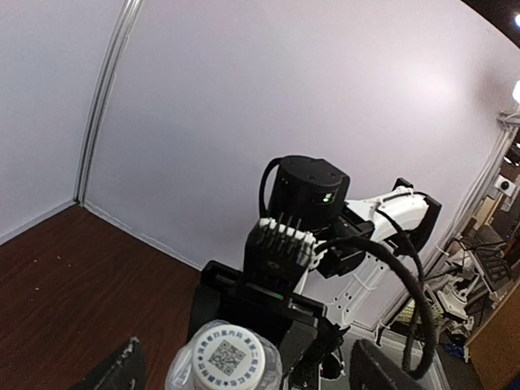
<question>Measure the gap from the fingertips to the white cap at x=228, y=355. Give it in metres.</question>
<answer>~0.011 metres.</answer>
